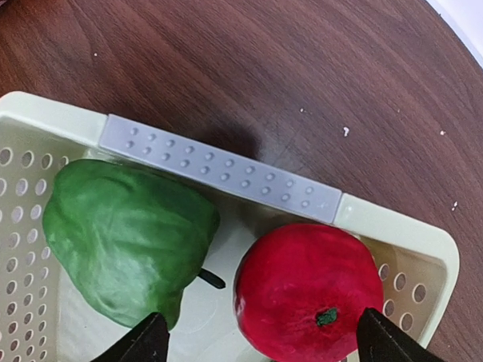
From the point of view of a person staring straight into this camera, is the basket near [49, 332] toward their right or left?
right
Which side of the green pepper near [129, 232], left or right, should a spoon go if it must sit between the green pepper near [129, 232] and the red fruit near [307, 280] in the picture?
right
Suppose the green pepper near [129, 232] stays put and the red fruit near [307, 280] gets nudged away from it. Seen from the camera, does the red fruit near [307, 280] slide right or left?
right
